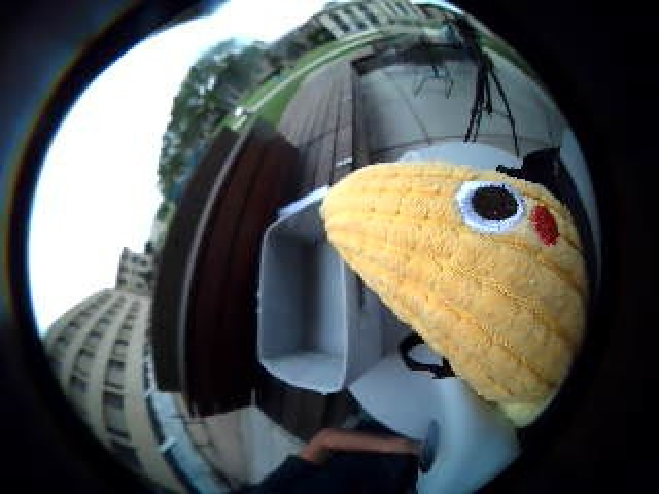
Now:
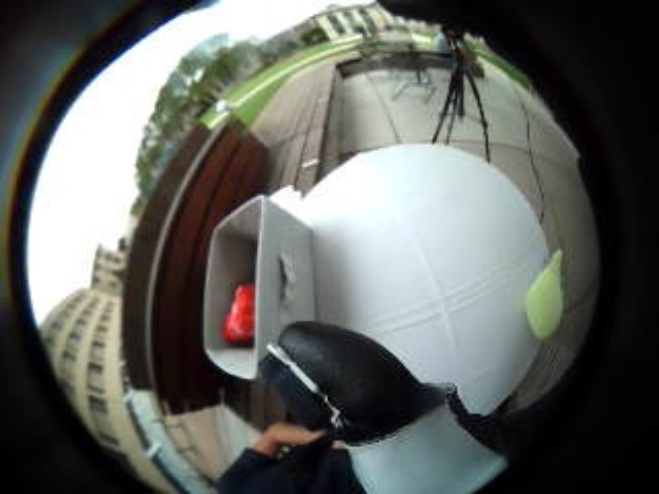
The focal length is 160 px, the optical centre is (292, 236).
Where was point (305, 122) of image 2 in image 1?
[332, 121]
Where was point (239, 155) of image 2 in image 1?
[270, 155]
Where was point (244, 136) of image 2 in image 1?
[272, 137]
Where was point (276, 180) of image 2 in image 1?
[310, 180]
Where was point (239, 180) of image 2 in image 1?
[271, 181]
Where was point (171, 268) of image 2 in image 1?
[208, 270]
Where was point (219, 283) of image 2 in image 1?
[270, 285]
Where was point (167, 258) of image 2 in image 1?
[203, 260]
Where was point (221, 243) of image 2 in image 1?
[274, 245]
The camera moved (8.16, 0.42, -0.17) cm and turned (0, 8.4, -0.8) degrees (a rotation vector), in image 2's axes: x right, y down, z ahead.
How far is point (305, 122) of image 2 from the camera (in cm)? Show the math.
Same point in image 1: (332, 121)
Lens distortion: too large to triangulate
Depth ≈ 137.8 cm
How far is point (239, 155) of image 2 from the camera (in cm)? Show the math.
Same point in image 1: (270, 155)
Lens distortion: too large to triangulate
Depth ≈ 121.9 cm
